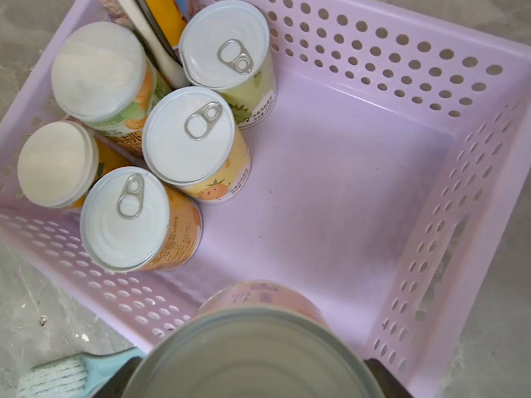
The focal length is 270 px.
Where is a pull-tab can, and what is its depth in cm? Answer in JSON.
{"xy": [198, 157], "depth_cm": 20.6}
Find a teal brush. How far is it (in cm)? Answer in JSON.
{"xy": [64, 380], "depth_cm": 24.8}
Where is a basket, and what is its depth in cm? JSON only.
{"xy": [396, 142], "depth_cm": 24.1}
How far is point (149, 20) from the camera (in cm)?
21.0
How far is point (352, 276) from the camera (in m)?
0.230
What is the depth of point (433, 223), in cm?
20.5
